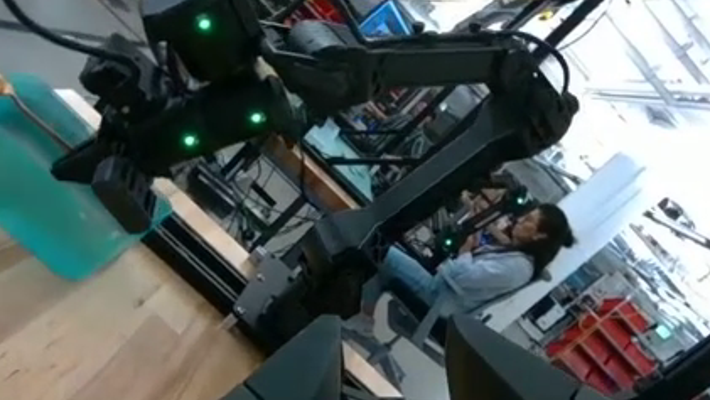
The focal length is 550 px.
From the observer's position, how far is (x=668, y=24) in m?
3.90

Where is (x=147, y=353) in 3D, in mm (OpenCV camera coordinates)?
(-179, 132, 458)

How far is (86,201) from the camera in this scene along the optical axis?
17.43 inches

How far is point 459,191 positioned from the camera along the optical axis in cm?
59.4

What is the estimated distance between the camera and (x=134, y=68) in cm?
41.1

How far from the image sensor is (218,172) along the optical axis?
9.606 feet

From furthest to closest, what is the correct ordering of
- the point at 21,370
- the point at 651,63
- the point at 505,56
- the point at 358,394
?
the point at 651,63
the point at 358,394
the point at 505,56
the point at 21,370

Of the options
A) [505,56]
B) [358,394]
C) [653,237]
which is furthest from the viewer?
[653,237]

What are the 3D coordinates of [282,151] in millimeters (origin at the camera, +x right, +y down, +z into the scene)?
(-213, -140, 1620)

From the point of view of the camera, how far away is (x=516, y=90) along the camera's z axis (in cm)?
54.2

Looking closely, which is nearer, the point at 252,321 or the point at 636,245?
the point at 252,321

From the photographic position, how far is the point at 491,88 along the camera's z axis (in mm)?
545

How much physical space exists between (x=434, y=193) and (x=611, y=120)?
475.1cm

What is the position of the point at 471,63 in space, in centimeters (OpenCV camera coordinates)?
(10.7, -12.4, 51.5)

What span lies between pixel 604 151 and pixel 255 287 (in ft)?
15.72

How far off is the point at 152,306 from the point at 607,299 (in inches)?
185.17

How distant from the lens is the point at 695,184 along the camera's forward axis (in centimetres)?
452.1

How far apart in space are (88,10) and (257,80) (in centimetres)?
416.7

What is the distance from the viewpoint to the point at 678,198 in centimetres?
468.2

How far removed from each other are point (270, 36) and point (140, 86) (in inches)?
4.18

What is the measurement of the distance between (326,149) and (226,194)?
1.01 m

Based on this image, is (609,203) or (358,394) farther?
(609,203)

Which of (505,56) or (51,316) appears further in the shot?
(505,56)
